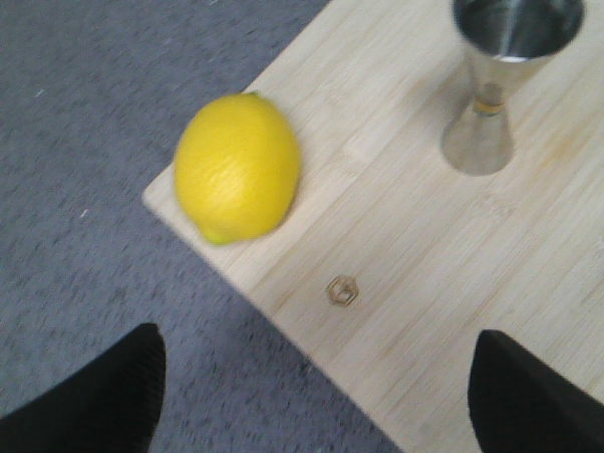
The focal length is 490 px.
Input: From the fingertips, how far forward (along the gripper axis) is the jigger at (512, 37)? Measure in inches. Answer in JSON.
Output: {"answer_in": 4.0}
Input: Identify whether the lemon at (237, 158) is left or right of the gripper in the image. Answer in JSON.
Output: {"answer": "left"}
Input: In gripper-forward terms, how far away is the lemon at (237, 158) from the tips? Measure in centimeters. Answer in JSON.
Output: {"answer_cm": 13.8}
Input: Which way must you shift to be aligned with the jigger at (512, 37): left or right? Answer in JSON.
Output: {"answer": "right"}
